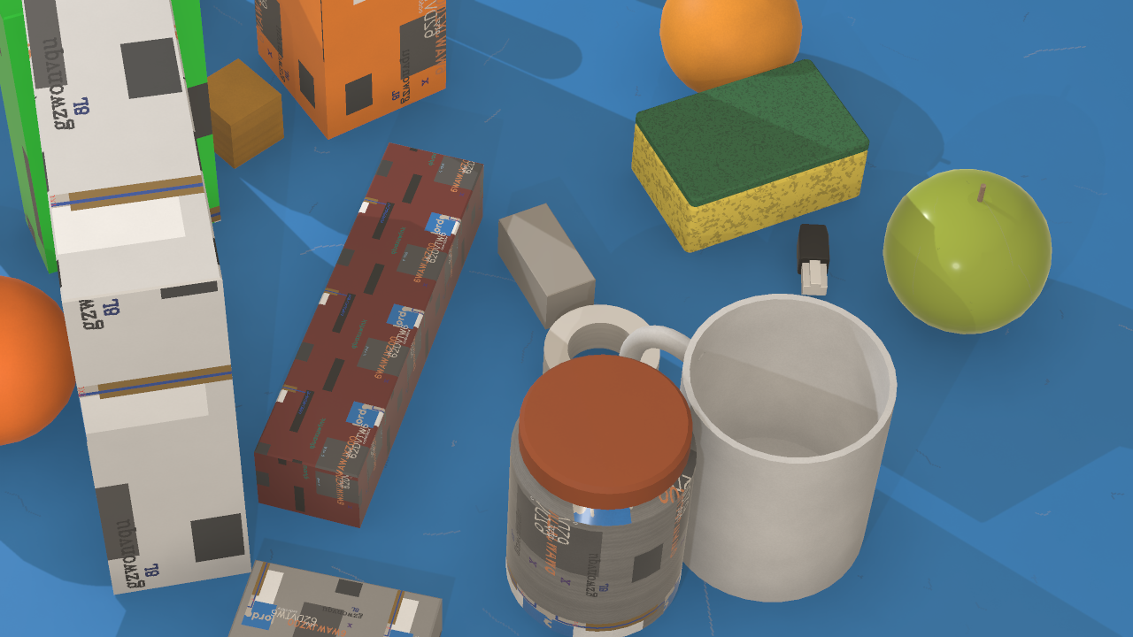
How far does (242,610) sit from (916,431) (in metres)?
0.325

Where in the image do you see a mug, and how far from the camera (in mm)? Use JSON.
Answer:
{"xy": [786, 407], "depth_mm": 1155}

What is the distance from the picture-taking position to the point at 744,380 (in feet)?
3.735

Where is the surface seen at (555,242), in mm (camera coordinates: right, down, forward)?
(-5, -36, 1215)

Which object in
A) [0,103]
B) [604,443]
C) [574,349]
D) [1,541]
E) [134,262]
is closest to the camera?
[134,262]

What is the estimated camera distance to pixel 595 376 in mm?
1055

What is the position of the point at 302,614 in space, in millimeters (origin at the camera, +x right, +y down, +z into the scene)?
(-111, 125, 1078)

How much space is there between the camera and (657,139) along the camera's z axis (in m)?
1.239

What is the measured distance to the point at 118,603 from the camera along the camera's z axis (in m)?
1.109

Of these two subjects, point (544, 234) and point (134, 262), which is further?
point (544, 234)

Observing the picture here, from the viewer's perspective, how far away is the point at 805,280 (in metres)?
1.226

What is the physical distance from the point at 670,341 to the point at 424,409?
142mm

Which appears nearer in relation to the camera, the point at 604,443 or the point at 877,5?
the point at 604,443

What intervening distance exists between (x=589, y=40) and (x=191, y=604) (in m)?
0.393

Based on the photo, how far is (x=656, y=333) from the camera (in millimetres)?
1101

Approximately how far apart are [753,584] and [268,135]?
34.8cm

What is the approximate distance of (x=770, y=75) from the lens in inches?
49.98

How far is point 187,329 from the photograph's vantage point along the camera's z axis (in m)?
0.983
